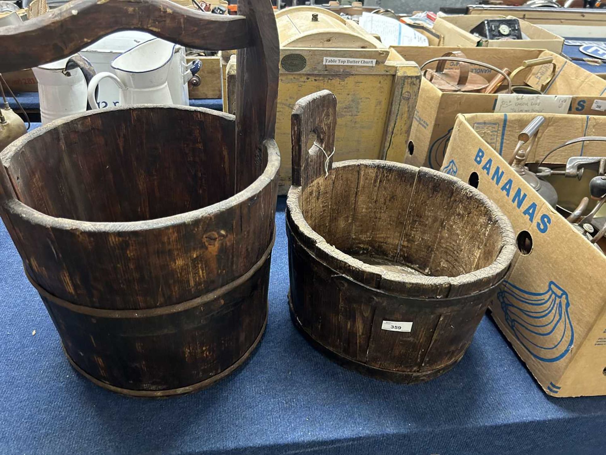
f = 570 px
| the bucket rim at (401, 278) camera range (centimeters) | 73.9 |
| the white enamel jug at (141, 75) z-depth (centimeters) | 106.7 |
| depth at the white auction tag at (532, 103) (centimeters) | 117.6 |
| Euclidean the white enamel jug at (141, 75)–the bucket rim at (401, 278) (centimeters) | 64.8 |
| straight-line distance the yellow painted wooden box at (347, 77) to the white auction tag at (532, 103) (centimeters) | 40.4 |
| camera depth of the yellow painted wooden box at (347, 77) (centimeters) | 108.9 |
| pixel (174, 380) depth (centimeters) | 79.9 |
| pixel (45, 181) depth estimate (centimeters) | 81.8 |
